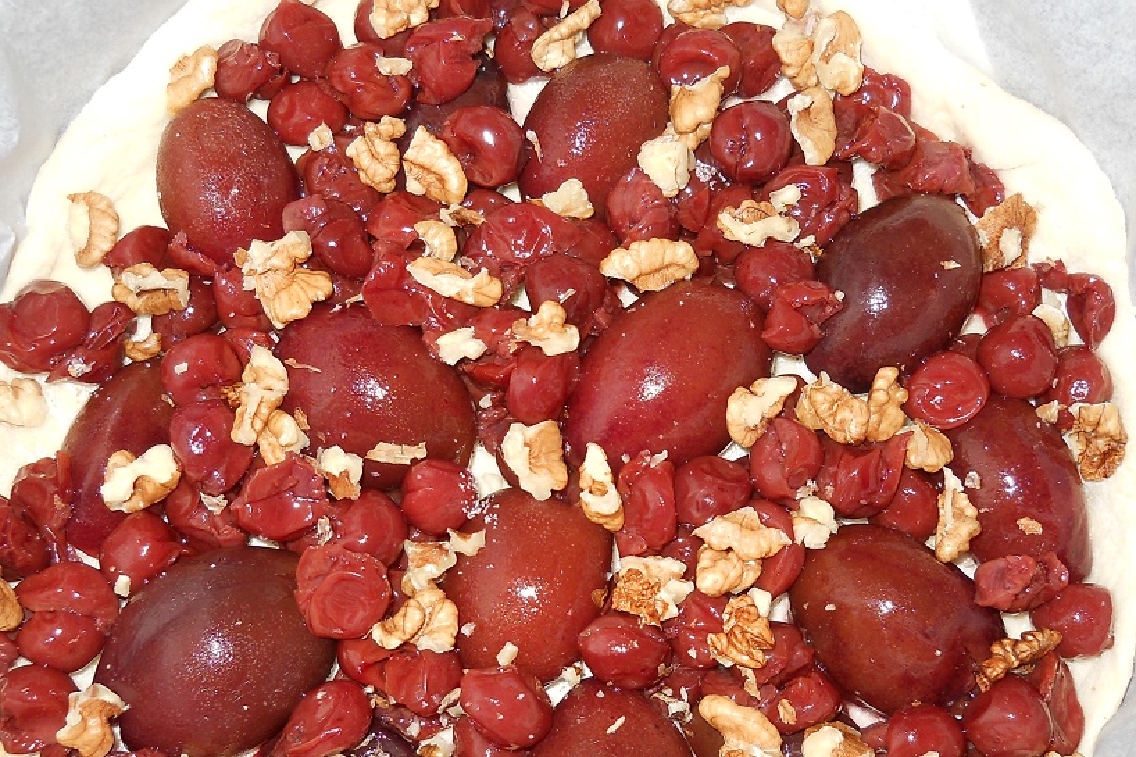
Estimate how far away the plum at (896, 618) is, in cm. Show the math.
Edge pixels: (805, 559), (972, 680)
Actual size ≈ 4.4 cm
Size in pixels = √((972 - 805)² + (680 - 559)²) = 206 px
Focal length ≈ 1640 px
Distance = focal length × actual size / size in pixels = 1640 × 4.4 / 206 = 35.0 cm
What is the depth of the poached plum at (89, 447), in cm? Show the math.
Edge pixels: (159, 365), (67, 523)
Actual size ≈ 4.1 cm
Size in pixels = √((159 - 67)² + (523 - 365)²) = 183 px
Distance = focal length × actual size / size in pixels = 1640 × 4.1 / 183 = 36.7 cm
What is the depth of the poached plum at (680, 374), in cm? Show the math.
Edge pixels: (579, 375), (769, 374)
Actual size ≈ 4.2 cm
Size in pixels = √((769 - 579)² + (375 - 374)²) = 190 px
Distance = focal length × actual size / size in pixels = 1640 × 4.2 / 190 = 36.3 cm
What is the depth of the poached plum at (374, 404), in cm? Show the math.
Edge pixels: (283, 405), (473, 405)
Actual size ≈ 4.2 cm
Size in pixels = 473 - 283 = 190 px
Distance = focal length × actual size / size in pixels = 1640 × 4.2 / 190 = 36.3 cm
